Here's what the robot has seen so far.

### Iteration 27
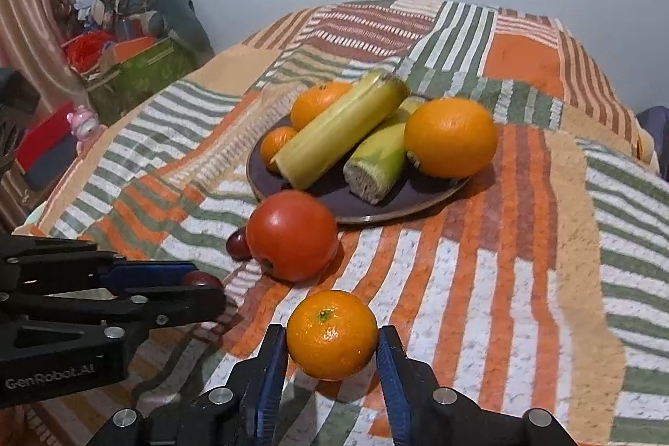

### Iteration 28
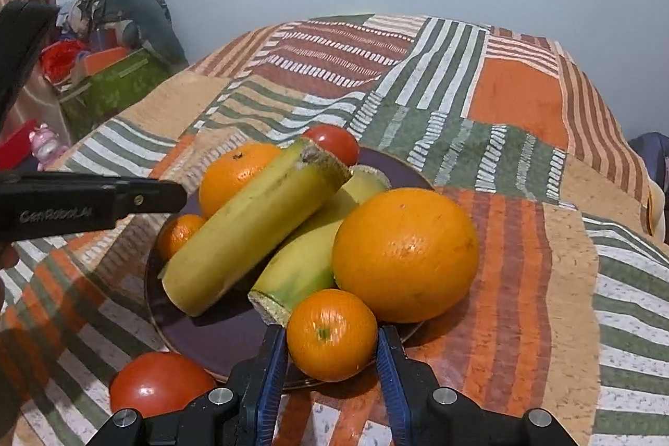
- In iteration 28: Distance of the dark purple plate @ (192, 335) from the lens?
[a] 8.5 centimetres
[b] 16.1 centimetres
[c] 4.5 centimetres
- [b]
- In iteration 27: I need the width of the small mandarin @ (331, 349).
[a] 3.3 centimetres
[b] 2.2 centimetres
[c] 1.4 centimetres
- [a]
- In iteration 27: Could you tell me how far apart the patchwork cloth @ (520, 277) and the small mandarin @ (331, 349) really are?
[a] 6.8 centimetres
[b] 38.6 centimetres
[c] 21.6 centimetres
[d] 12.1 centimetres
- [d]
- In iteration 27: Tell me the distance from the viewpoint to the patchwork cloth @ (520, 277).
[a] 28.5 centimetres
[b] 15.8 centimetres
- [b]
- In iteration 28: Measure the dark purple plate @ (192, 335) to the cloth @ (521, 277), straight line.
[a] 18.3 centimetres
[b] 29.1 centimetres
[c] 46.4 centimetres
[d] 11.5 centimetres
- [a]
